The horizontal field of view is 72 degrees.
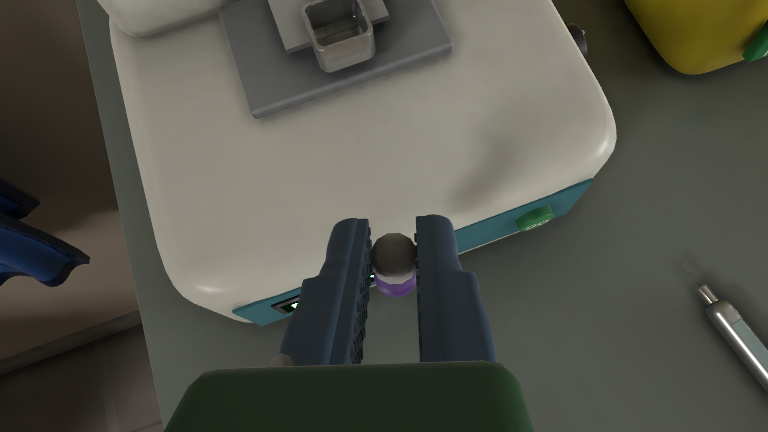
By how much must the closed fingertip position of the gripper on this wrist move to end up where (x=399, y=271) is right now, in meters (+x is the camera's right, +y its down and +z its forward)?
(0.002, 0.009, -0.008)

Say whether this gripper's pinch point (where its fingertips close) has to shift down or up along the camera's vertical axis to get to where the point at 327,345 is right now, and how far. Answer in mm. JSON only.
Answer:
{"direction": "down", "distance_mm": 18}

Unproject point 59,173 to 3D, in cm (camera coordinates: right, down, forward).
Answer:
(-37.0, -4.8, 60.0)

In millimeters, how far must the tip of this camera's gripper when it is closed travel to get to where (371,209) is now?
62

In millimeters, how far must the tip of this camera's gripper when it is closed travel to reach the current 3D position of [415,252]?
20

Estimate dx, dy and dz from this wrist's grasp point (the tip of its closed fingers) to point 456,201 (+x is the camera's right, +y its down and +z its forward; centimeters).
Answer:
(2.8, -1.4, 5.9)

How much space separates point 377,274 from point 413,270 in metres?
0.011

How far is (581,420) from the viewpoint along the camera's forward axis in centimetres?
26.6

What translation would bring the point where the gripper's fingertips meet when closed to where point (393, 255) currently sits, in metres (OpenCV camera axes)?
(0.000, 0.004, -0.006)

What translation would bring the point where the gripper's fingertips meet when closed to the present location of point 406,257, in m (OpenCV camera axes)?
(0.004, 0.005, -0.007)

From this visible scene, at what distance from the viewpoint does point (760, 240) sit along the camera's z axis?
0.290 m

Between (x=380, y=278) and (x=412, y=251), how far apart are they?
15mm

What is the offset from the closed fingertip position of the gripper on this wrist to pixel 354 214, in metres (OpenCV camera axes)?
(-0.016, -0.009, 0.060)

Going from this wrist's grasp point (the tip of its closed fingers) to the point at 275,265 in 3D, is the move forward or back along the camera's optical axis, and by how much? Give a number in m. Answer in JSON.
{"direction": "forward", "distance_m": 0.055}

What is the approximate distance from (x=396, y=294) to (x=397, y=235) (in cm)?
2.9

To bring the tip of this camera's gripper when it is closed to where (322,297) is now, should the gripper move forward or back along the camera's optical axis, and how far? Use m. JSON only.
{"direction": "back", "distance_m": 0.047}

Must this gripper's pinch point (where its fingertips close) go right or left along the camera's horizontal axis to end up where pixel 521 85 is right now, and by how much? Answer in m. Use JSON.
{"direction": "right", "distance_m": 0.061}

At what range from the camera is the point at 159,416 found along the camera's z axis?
1.122 metres

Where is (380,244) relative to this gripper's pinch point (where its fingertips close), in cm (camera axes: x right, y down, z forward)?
(-0.4, 0.1, -0.5)

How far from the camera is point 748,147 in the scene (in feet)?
1.009
